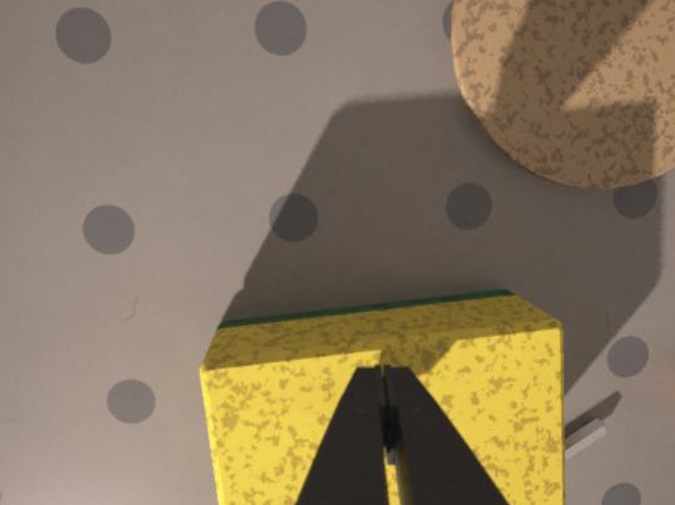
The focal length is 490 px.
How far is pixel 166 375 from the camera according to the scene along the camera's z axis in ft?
0.522

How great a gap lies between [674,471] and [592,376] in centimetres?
5.2

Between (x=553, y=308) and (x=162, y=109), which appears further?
(x=553, y=308)

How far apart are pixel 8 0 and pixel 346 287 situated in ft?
0.417

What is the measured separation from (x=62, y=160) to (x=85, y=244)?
25 millimetres

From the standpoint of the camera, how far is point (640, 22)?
5.84 inches

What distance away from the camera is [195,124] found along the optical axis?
0.477 ft

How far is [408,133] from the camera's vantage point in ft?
0.499

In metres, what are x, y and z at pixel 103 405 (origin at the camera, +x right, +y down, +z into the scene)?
(-0.075, 0.049, 0.159)

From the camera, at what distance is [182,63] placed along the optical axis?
14.2cm

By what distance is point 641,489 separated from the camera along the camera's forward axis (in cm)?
18.4

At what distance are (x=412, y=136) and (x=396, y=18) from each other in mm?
35

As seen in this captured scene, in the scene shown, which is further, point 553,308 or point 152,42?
point 553,308

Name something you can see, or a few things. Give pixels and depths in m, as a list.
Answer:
- sponge [450,350]: 0.130 m
- coaster [597,51]: 0.149 m

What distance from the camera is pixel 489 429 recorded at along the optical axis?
13.6 centimetres

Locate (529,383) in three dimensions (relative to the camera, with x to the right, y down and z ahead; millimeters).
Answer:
(51, 35, 134)

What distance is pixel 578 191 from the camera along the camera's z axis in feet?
0.527
